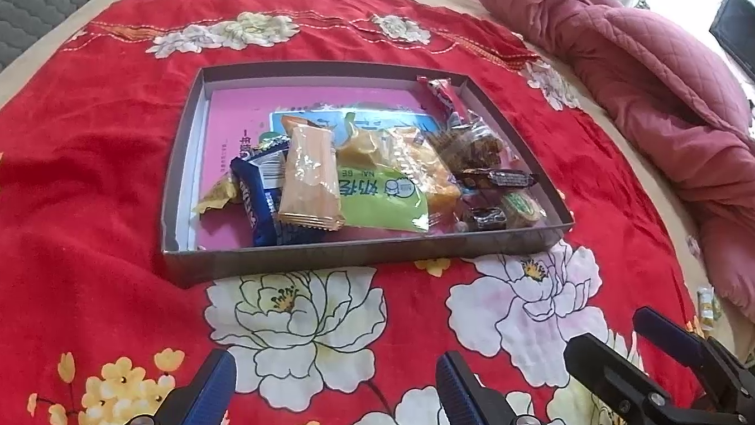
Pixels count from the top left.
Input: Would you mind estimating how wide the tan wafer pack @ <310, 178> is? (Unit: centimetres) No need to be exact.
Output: About 3 centimetres across.
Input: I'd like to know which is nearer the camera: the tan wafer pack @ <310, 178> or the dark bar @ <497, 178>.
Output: It's the tan wafer pack.
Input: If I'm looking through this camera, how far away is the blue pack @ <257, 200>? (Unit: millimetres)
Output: Approximately 197 millimetres.
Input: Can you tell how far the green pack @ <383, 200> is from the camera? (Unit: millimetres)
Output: About 206 millimetres.
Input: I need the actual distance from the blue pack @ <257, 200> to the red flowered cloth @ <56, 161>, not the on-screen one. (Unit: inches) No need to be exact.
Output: 8 inches or so.
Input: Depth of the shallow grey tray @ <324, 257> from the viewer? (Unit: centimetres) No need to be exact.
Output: It's 20 centimetres away.
